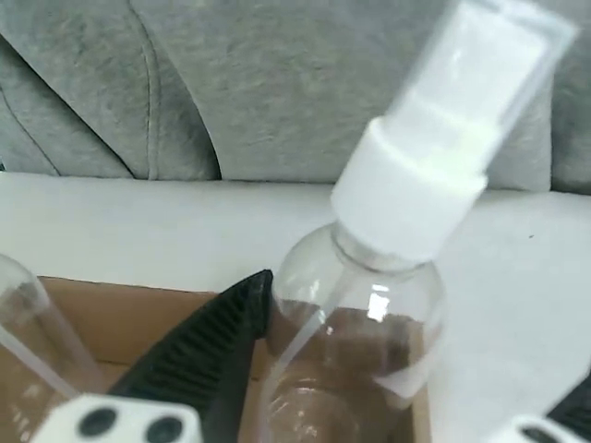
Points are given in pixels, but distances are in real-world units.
The distance from pixel x=156, y=28 to pixel x=97, y=404 is 13.8 cm.
For pixel x=279, y=173 versus pixel x=247, y=17, closer to the camera is pixel x=247, y=17.
The camera depth at pixel x=156, y=28 is 15.9 cm.
Between pixel x=97, y=404 and pixel x=157, y=149, the lens is nearest to pixel x=97, y=404.
Pixel x=155, y=188 is at a depth of 27.9 cm.
